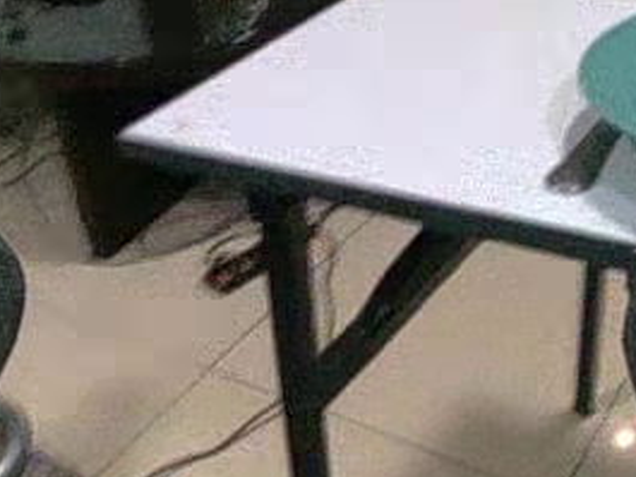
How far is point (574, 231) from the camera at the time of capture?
0.424m

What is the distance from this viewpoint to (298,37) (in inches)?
26.41

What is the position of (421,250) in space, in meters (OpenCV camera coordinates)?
(0.078, 0.009, 0.763)

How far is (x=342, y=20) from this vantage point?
27.24 inches

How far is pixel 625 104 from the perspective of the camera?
1.561 feet

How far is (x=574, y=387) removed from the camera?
4.077 feet

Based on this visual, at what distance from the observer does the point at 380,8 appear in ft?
2.301

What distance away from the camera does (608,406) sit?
1249 mm

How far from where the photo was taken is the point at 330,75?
611mm

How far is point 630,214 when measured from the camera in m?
0.429
